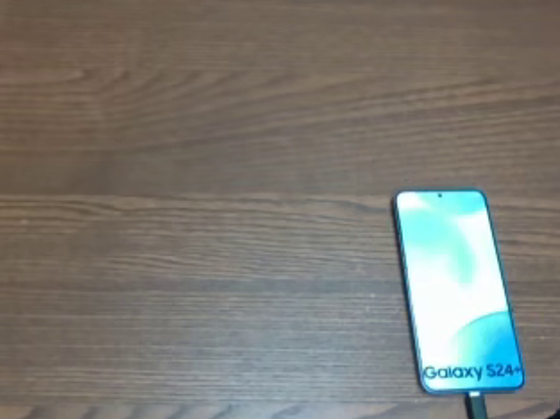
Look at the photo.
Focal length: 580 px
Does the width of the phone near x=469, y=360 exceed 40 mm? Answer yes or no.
yes
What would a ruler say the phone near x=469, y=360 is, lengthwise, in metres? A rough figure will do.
A ruler laid along the phone near x=469, y=360 would read about 0.16 m.
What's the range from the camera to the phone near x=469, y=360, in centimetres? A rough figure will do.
The z-distance from the camera to the phone near x=469, y=360 is 42 cm.
